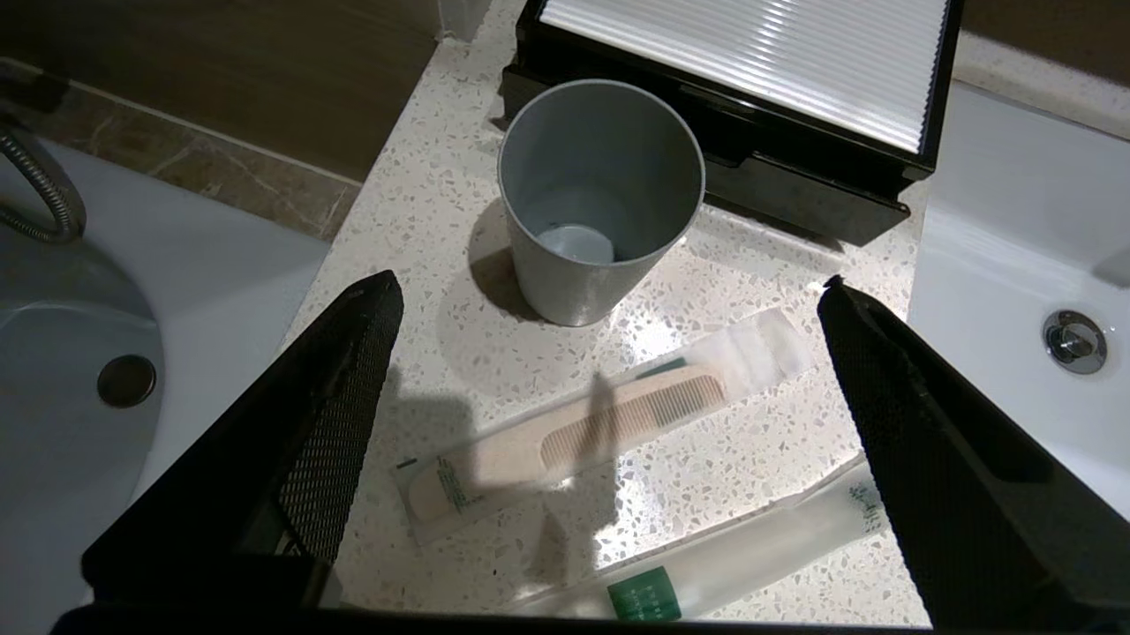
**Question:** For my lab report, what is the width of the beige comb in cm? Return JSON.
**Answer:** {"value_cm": 3.2}

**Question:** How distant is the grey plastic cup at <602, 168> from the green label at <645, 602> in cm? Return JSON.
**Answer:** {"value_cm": 19.9}

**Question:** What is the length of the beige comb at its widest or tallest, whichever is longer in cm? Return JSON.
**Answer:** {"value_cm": 16.8}

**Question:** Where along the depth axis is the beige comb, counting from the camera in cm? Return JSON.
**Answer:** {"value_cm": 29.0}

